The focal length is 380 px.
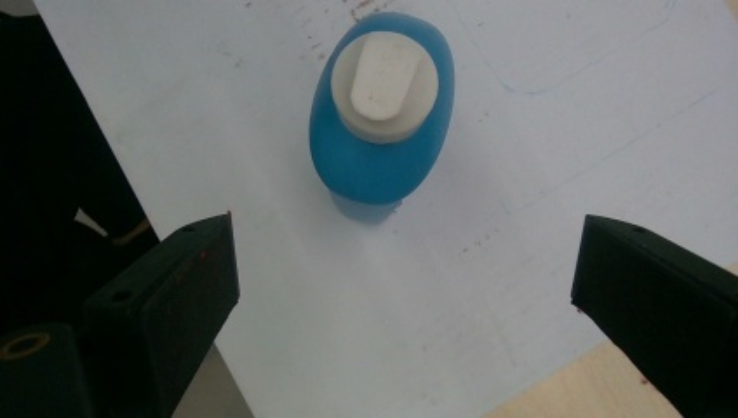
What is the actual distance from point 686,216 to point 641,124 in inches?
3.28

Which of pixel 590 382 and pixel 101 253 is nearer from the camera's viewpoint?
pixel 590 382

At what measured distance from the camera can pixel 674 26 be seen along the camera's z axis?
1.033 feet

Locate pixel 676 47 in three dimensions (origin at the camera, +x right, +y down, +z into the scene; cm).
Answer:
(25.8, -13.6, 31.4)

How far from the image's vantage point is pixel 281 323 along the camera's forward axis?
0.973ft

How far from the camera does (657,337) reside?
0.073 meters

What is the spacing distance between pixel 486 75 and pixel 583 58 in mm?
84

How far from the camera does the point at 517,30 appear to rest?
313 millimetres

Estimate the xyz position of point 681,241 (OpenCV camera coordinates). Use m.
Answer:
(0.254, 0.025, 0.303)

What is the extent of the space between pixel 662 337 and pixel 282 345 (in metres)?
0.268

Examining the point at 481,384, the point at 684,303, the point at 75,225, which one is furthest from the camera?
the point at 75,225

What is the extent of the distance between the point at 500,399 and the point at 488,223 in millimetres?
138

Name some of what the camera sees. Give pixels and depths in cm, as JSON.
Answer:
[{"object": "blue bottle", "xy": [380, 112], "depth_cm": 10.5}]

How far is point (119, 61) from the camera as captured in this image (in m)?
0.308

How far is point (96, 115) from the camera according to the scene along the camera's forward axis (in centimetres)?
30.5

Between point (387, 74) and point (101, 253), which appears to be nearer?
point (387, 74)

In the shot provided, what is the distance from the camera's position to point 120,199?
1.592ft

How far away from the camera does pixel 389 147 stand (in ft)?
0.428
